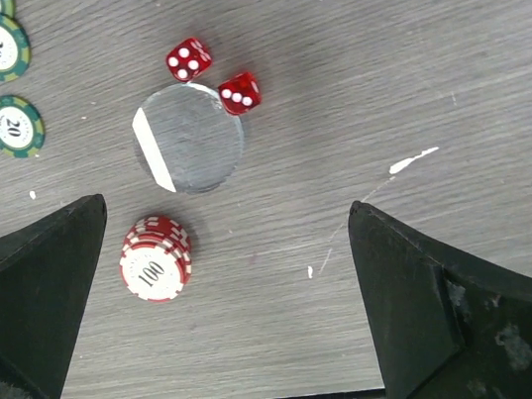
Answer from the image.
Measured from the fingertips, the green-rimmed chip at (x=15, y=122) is 18 cm away.
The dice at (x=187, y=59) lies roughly 10 cm from the fingertips.
